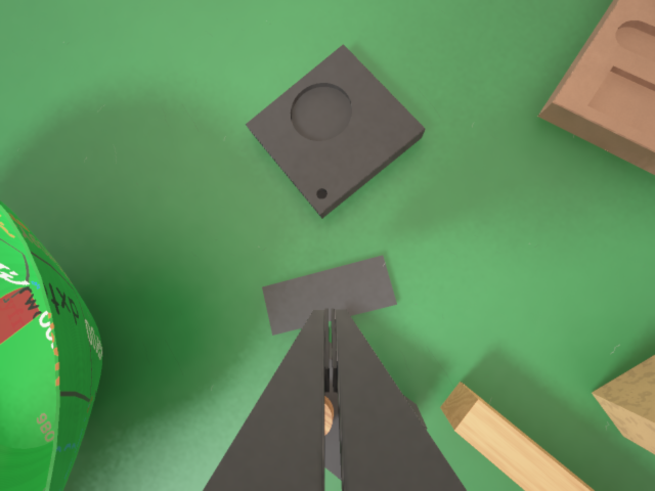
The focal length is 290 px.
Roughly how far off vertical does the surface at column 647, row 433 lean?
0°
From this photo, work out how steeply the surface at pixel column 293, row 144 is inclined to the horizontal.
0°
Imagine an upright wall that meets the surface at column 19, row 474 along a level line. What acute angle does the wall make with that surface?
41°
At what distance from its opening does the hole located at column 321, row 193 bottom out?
0.5cm
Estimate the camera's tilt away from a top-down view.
10°
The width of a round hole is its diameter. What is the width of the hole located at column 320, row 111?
3.8cm
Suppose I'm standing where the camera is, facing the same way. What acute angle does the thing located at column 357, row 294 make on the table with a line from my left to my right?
14°
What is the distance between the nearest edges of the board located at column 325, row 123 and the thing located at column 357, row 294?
3.1cm
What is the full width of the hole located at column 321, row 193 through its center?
0.6cm
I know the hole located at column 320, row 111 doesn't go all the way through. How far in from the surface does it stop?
0.4cm
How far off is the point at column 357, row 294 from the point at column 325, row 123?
10.5cm
